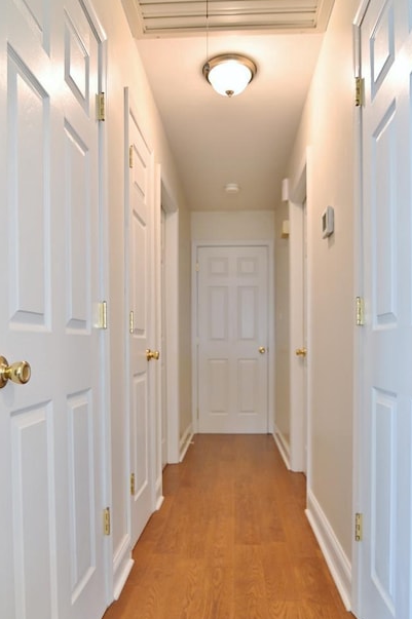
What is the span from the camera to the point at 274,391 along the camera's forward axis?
4.74 meters

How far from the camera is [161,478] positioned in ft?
9.39

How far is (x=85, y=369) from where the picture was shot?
1.43 m

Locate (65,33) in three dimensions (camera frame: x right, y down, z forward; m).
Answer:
(-0.38, -0.75, 1.36)

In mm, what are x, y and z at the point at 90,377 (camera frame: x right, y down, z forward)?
(-371, 225, 1485)

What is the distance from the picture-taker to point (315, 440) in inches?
90.0

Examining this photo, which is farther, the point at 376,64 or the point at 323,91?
the point at 323,91

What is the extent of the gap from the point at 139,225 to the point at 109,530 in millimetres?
1405

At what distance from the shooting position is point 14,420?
3.15 feet

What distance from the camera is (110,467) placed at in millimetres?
1608

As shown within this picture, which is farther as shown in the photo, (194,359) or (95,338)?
(194,359)

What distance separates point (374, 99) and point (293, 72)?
52.0 inches

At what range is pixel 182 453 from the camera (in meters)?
3.78

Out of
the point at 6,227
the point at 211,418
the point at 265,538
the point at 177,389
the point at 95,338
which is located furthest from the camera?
the point at 211,418

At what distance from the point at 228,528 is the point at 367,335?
52.5 inches

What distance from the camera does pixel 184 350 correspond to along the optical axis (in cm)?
426

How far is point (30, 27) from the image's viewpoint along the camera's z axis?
3.65 feet

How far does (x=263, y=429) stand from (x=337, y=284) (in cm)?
318

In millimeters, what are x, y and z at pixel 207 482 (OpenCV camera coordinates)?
(6, 1179, 3006)

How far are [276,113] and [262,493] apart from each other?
238 cm

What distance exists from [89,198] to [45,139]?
1.19 feet

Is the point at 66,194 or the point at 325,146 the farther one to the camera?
the point at 325,146

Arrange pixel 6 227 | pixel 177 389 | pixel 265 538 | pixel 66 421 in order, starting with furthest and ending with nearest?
pixel 177 389, pixel 265 538, pixel 66 421, pixel 6 227
